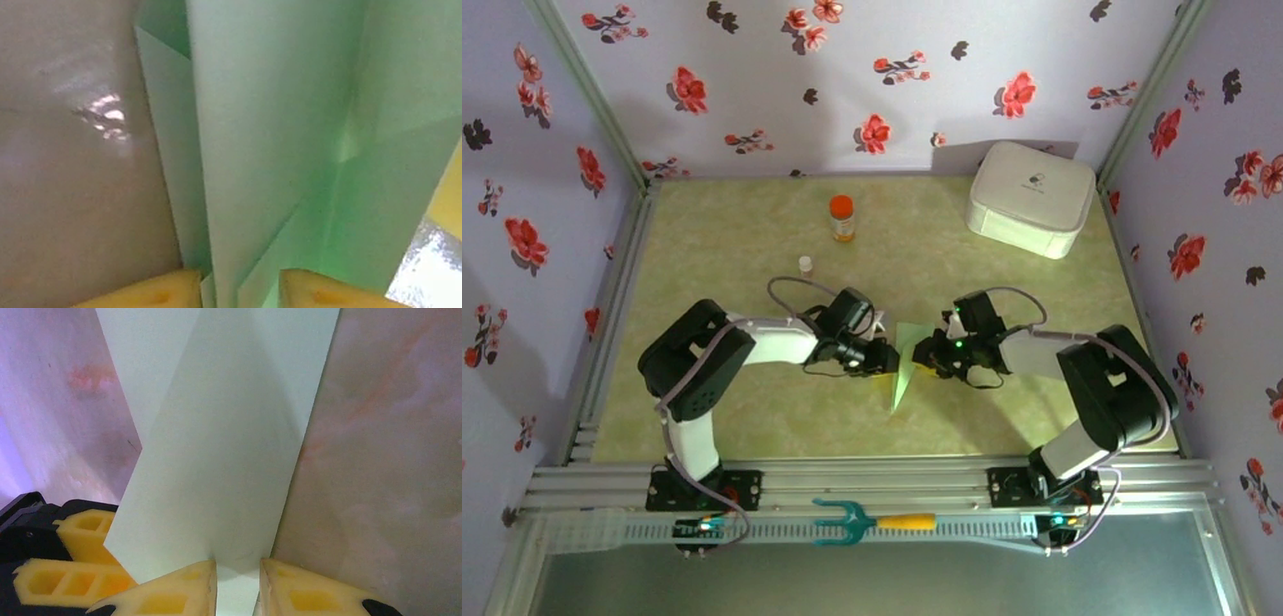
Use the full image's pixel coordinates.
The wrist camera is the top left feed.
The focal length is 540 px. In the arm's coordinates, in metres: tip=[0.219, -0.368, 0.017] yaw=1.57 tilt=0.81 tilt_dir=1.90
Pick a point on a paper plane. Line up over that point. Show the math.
Paper plane: pixel (304, 10)
Going straight down, the gripper lands at: (239, 261)
Offset right in the picture ~ 0.014 m
Offset up in the picture ~ 0.043 m
Picture right, in the arm's axes = (cos(yaw), sin(yaw)) = (cos(1.57), sin(1.57)) = (0.001, 1.000)
Picture up, in the arm's axes = (-sin(yaw), cos(yaw)) = (-1.000, 0.001)
Move = offset right * picture right + offset up * picture up = 0.014 * (0.001, 1.000) + 0.043 * (-1.000, 0.001) = (-0.043, 0.014) m
Goal = tip + move = (0.219, -0.368) + (-0.043, 0.014) = (0.176, -0.354) m
Distance to move = sqrt((-0.043)**2 + 0.014**2) = 0.045 m
Lined up before the move (within 0.02 m)? 0.045 >= 0.02, so no
